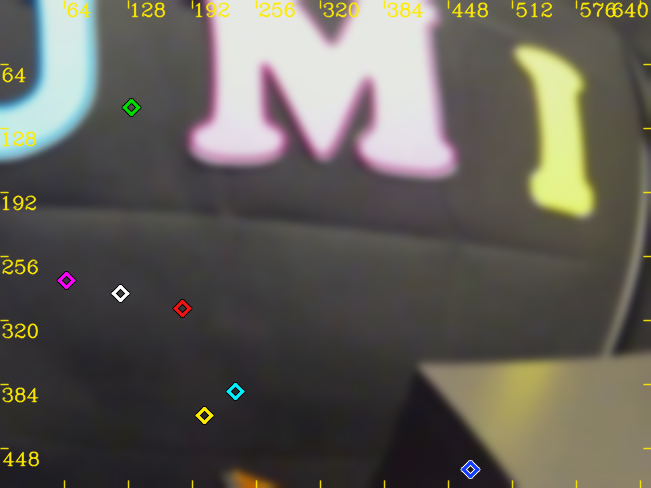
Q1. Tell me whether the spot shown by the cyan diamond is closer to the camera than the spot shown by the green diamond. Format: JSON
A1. {"answer": false}

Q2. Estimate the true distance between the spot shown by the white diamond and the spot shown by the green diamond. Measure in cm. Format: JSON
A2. {"answer_cm": 26.6}

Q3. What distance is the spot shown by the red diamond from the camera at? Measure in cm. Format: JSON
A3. {"answer_cm": 54.6}

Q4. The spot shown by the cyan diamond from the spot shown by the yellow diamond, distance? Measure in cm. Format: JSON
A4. {"answer_cm": 5.9}

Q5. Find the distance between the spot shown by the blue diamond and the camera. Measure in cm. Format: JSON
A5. {"answer_cm": 18.3}

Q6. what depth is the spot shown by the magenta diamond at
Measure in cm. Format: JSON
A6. {"answer_cm": 49.6}

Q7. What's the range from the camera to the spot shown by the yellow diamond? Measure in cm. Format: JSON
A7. {"answer_cm": 57.5}

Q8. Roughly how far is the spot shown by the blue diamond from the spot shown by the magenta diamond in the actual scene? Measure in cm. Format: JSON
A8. {"answer_cm": 50.5}

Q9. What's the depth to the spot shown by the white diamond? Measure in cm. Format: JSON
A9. {"answer_cm": 52.0}

